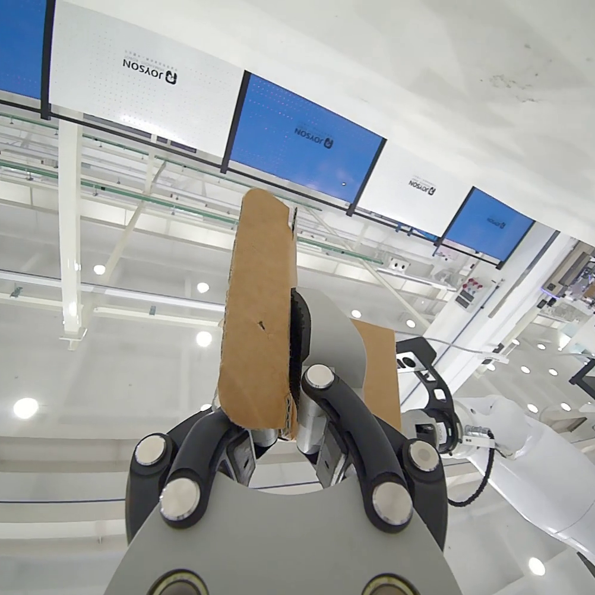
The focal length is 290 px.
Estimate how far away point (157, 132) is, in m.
2.106
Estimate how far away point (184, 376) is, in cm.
364.6
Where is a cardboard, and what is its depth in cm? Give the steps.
Position in the image: (252, 386)
Endpoints: (225, 310), (289, 311)
Size in pixels = sqrt((289 - 225)^2 + (311 - 310)^2) = 64 px
Real size ≈ 2.0 cm
Distance from the camera = focal length * real size / size in pixels = 290 * 2.0 / 64 = 9.1 cm
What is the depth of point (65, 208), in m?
2.576
